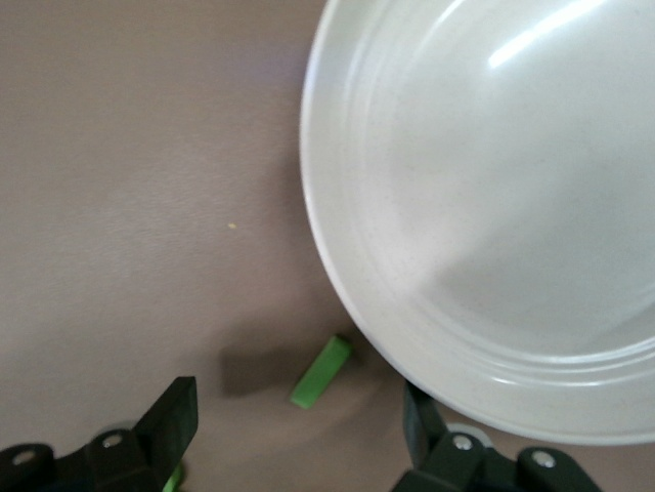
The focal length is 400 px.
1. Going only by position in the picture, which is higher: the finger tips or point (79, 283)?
point (79, 283)
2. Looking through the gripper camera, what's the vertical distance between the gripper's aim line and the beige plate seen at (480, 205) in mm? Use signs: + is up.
77
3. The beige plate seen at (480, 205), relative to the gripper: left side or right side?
right
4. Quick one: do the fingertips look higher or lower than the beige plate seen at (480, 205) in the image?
lower
